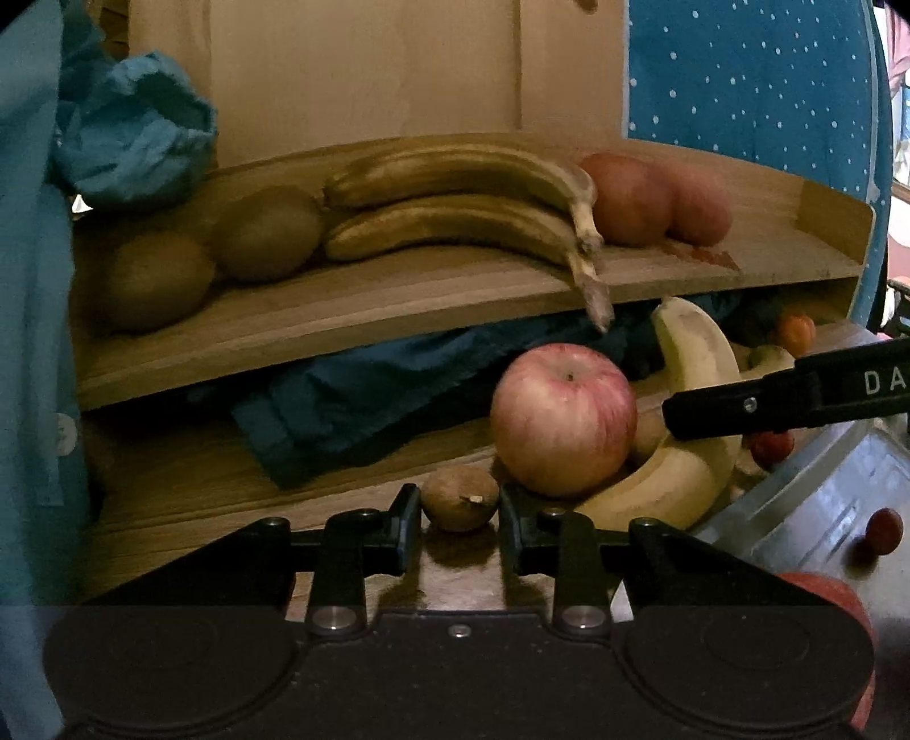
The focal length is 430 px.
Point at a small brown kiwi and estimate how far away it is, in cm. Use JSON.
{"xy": [459, 505], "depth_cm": 14.2}
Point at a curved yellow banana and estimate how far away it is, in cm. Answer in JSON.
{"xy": [706, 462], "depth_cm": 14.5}
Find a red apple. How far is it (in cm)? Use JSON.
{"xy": [563, 419], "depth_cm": 14.9}
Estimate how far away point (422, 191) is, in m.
0.215
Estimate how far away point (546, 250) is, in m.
0.206
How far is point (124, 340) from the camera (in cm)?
16.7
